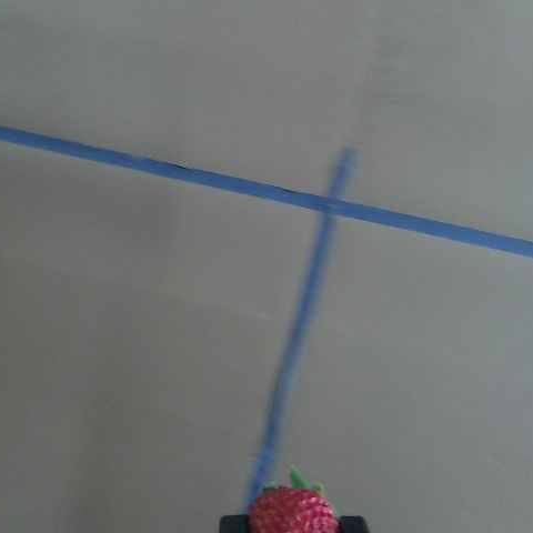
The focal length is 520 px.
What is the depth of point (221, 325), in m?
0.314
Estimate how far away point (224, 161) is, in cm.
32.2
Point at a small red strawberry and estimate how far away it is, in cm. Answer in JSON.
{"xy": [287, 510], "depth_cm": 14.6}
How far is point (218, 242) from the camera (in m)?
0.318
